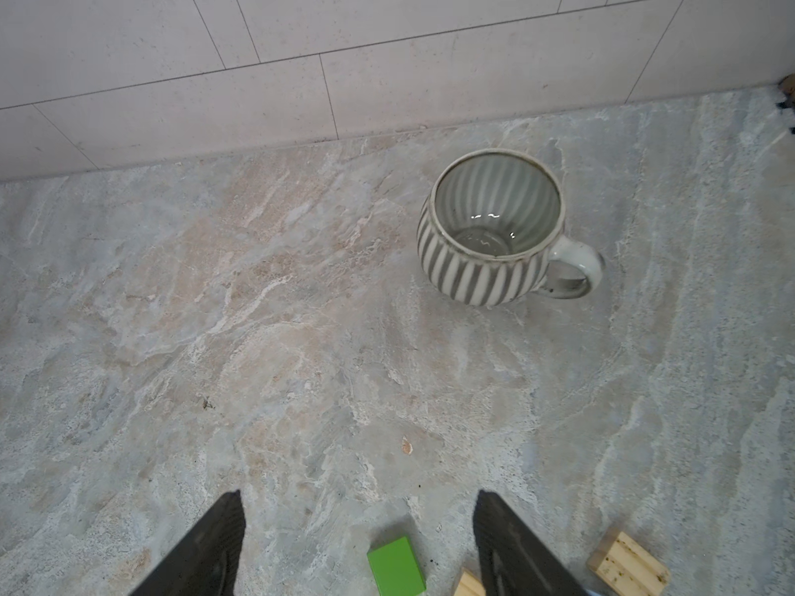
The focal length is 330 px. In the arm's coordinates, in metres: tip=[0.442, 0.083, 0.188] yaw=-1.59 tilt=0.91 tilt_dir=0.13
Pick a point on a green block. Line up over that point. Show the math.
Green block: at (395, 564)
Going straight down, the gripper lands at: (394, 495)
Error right in the image: about 0.000 m
Error up in the image: about -0.039 m
Image right, in the arm's axes = (cos(yaw), sin(yaw)) = (cos(-1.59), sin(-1.59)) = (-0.019, -1.000)
Image up, in the arm's axes = (-sin(yaw), cos(yaw)) = (1.000, -0.019)
Move = error right * image right + error up * image up = 0.000 * (-0.019, -1.000) + (-0.039) * (1.000, -0.019) = (-0.039, 0.001) m
Goal = tip + move = (0.442, 0.083) + (-0.039, 0.001) = (0.403, 0.084) m
Length of the move = sqrt((-0.039)^2 + 0.001^2) = 0.039 m
Lined up before the move (within 0.02 m)? 0.039 >= 0.02, so no
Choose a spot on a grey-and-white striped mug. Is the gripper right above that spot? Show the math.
Grey-and-white striped mug: at (495, 226)
Going straight down, the gripper lands at: (394, 495)
Error right in the image: about 0.096 m
Error up in the image: about 0.188 m
Image right, in the arm's axes = (cos(yaw), sin(yaw)) = (cos(-1.59), sin(-1.59)) = (-0.019, -1.000)
Image up, in the arm's axes = (-sin(yaw), cos(yaw)) = (1.000, -0.019)
Move = error right * image right + error up * image up = 0.096 * (-0.019, -1.000) + 0.188 * (1.000, -0.019) = (0.186, -0.100) m
Goal = tip + move = (0.442, 0.083) + (0.186, -0.100) = (0.628, -0.017) m
Length of the move = sqrt(0.186^2 + (-0.100)^2) = 0.211 m
Lined up (within 0.02 m)? 0.211 >= 0.02, so no
